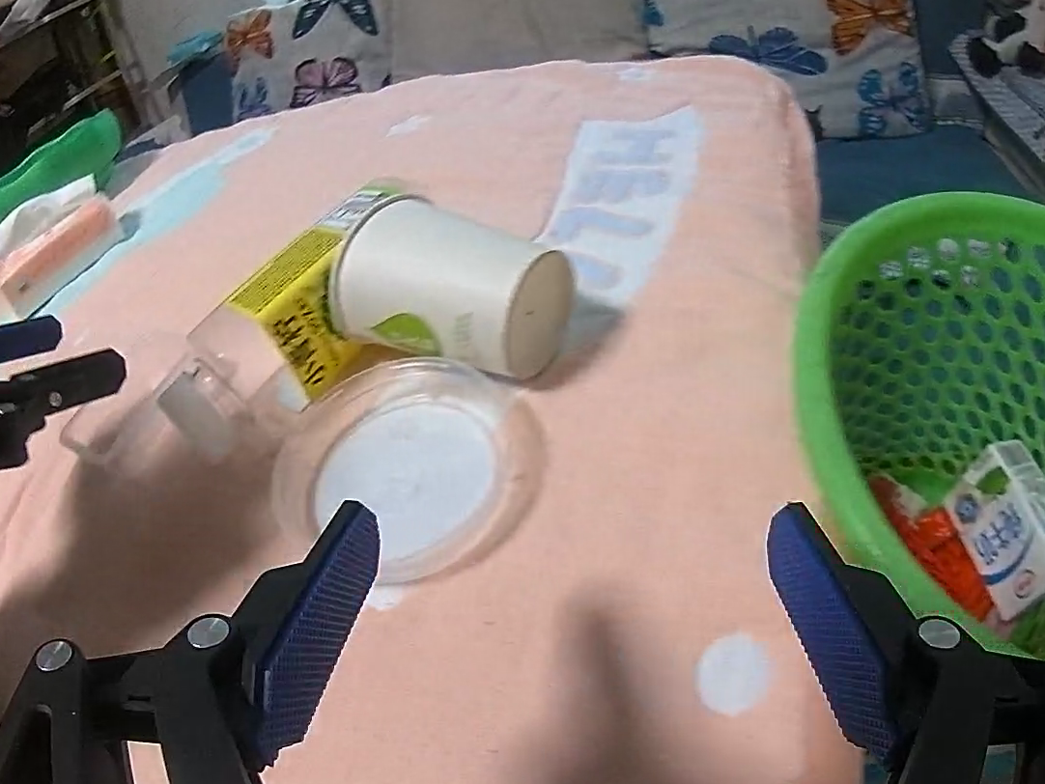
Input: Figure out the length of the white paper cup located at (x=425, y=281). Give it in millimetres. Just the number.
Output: 98
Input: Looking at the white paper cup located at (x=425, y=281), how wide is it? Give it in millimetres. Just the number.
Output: 55
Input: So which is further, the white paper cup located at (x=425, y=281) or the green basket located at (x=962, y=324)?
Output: green basket
